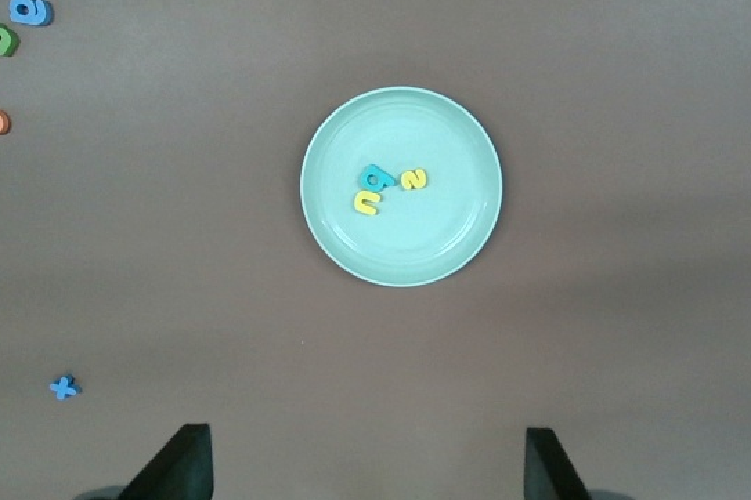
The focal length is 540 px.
Question: Check the distance from my fingertips to the blue plate at (425, 232).
Answer: Around 40.1 centimetres.

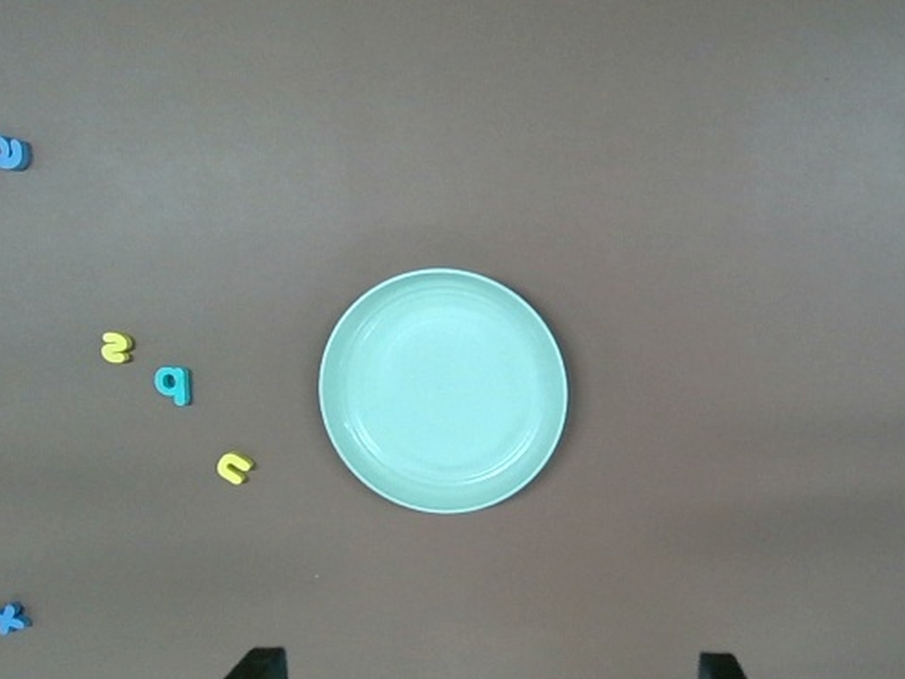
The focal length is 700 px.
Question: Check the distance from my fingertips to the blue plate at (442, 373).
Answer: Around 42.9 centimetres.

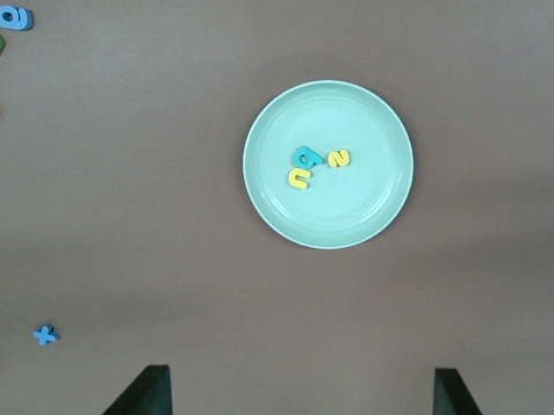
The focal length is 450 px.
Question: Check the distance from my fingertips to the blue plate at (350, 202).
Answer: Around 39.9 centimetres.

